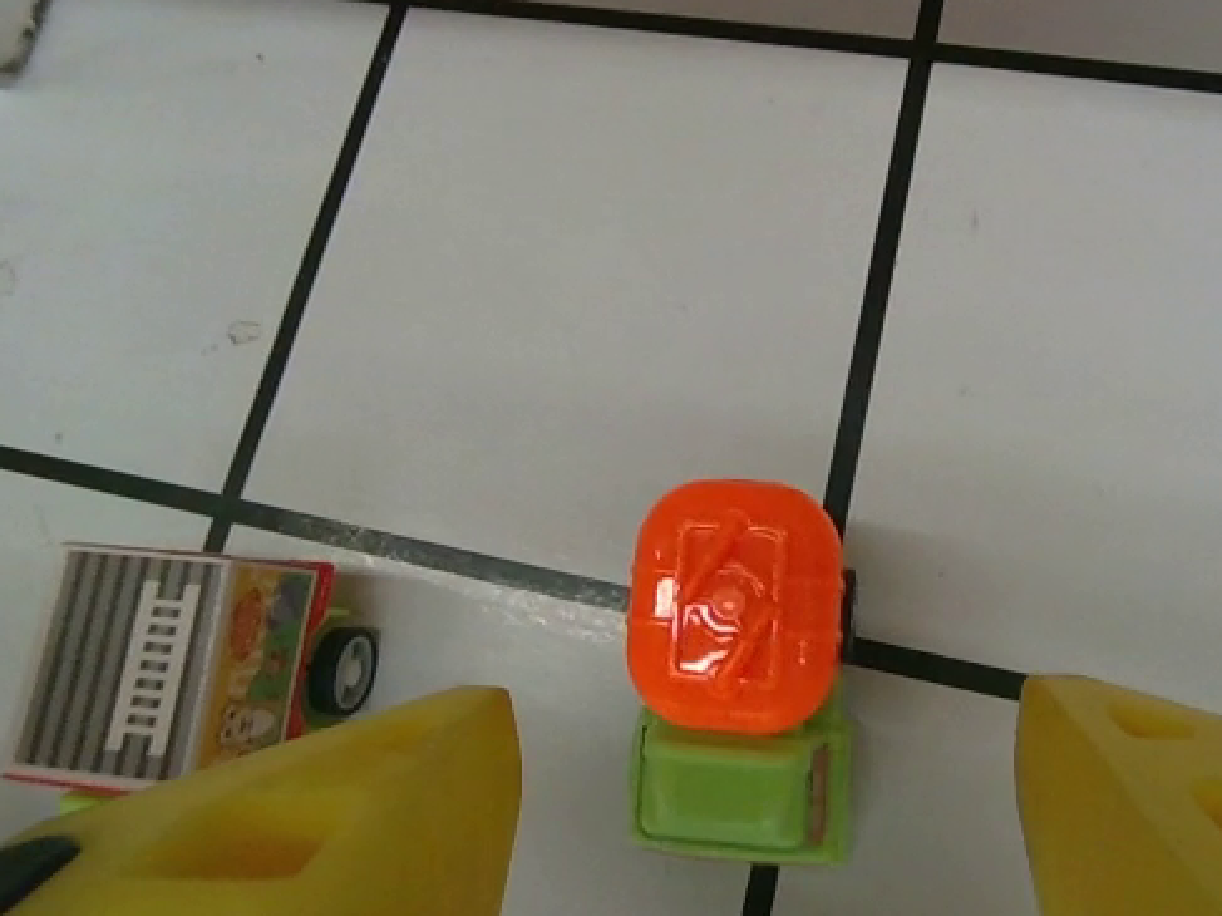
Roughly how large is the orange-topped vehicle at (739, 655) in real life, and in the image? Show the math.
Real size: about 4.5 cm
Edge pixels: (735, 856), (743, 482)
Apparent size = sqrt((743 - 735)^2 + (856 - 482)^2) = 374 px
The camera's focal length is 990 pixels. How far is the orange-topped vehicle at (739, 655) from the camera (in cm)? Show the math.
Depth = focal length * real size / apparent size = 990 * 4.5 / 374 = 11.9 cm
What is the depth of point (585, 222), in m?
0.171
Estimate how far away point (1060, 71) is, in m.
0.166
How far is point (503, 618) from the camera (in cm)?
15.4
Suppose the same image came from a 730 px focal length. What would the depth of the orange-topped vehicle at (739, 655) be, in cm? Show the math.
Depth = focal length * real size / apparent size = 730 * 4.5 / 374 = 8.8 cm
